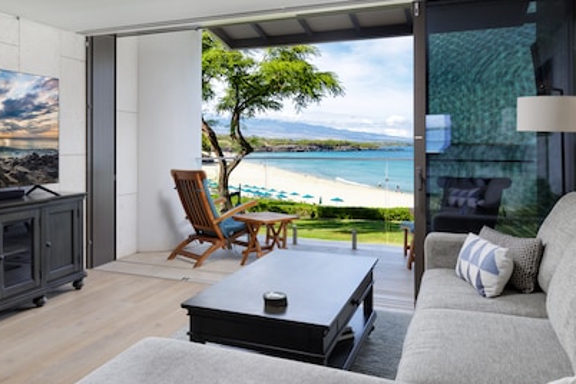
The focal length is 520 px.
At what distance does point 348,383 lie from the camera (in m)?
1.57

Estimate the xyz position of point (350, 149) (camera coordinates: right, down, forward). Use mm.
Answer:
(1160, -810, 10051)

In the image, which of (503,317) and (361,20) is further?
(361,20)

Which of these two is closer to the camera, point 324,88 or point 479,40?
point 479,40

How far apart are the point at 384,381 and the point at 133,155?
4.65 meters

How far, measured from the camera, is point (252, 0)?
12.9 feet

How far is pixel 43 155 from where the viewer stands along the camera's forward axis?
4058mm

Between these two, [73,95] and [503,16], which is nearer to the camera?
[503,16]

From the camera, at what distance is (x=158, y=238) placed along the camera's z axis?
585 centimetres

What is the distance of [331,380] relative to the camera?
1.59 m

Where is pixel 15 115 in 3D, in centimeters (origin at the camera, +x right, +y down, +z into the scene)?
(-209, -59, 377)

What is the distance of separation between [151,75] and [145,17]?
4.68ft

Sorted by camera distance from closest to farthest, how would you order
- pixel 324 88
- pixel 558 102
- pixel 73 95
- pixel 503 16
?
1. pixel 558 102
2. pixel 503 16
3. pixel 73 95
4. pixel 324 88

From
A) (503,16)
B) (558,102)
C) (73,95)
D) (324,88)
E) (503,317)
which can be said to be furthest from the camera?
(324,88)

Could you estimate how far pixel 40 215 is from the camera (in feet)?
12.4

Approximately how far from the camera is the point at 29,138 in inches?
154

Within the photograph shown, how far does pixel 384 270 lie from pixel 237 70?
4534mm

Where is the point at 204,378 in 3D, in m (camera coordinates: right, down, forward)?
(-0.25, 0.56, 1.55)

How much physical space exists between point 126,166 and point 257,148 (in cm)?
431

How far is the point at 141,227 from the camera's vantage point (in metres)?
5.77

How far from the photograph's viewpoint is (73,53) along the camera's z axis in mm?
4787

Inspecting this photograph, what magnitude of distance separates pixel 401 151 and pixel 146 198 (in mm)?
5476

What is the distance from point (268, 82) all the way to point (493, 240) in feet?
19.7
